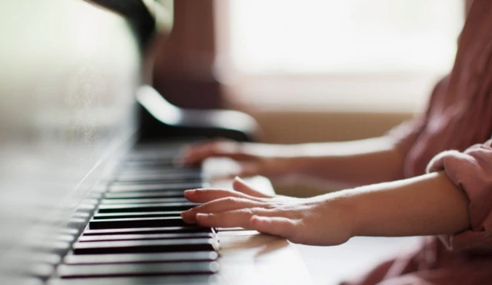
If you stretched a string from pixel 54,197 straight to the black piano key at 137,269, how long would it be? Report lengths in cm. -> 8.2 centimeters
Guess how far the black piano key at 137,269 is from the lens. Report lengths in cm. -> 55.4 centimeters
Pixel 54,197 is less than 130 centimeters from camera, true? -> yes
